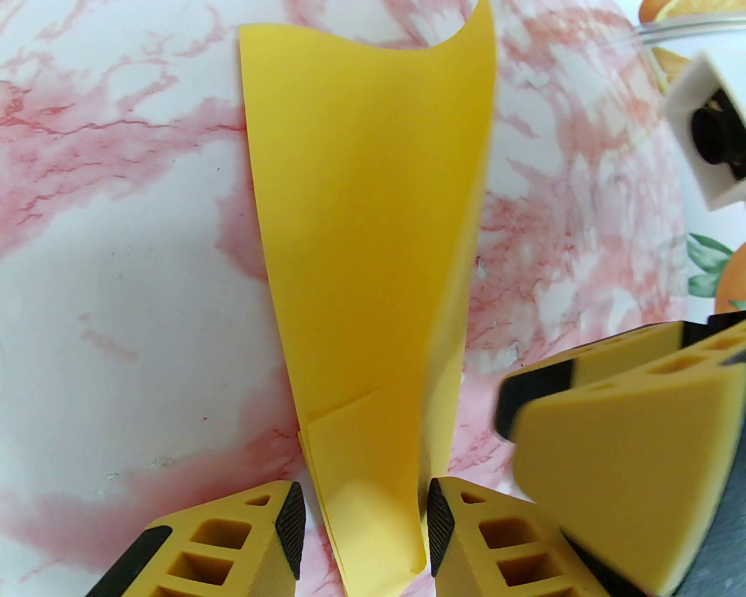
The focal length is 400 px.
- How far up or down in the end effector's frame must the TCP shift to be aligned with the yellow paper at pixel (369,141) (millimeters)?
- Up by 75 millimeters
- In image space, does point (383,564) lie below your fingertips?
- Yes
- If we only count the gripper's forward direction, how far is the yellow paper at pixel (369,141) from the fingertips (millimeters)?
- 48 millimeters
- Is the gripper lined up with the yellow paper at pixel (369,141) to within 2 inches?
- No
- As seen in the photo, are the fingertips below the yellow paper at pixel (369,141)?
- Yes
